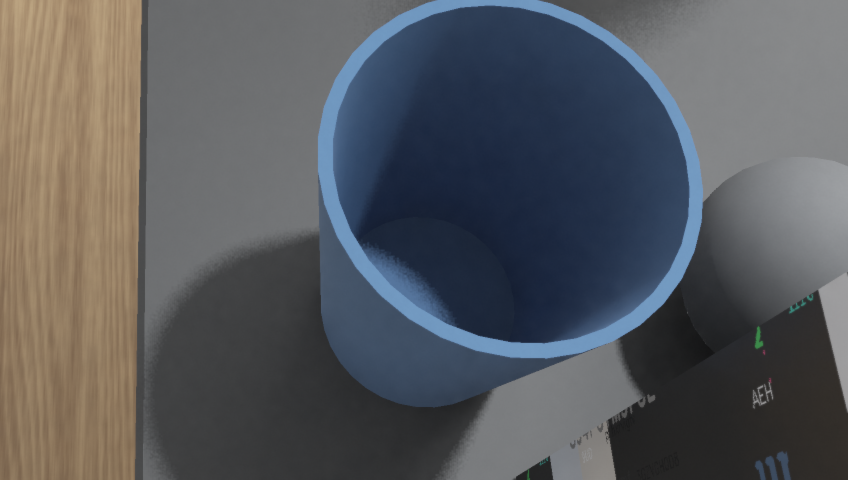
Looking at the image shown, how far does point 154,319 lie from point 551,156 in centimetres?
11.3

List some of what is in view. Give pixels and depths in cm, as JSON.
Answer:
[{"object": "cup", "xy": [496, 197], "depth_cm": 31.3}]

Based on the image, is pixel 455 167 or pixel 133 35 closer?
pixel 455 167

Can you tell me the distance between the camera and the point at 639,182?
0.863 ft

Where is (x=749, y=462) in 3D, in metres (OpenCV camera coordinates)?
(0.053, 0.036, 0.188)

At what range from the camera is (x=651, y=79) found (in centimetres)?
25.1

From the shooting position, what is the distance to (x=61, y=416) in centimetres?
113.7

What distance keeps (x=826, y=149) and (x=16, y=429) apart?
3.090ft

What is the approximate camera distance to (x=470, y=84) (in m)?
0.275

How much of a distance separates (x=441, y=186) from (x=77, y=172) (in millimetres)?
989

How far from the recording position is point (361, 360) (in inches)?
11.26

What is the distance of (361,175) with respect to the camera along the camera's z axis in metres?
0.287

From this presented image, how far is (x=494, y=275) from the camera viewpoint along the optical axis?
0.328 metres

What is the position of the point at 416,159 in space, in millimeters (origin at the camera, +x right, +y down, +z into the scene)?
(-2, -21, 301)

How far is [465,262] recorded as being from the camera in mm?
328

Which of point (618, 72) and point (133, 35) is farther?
point (133, 35)

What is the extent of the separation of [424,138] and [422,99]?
0.019 meters

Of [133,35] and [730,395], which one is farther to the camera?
[133,35]
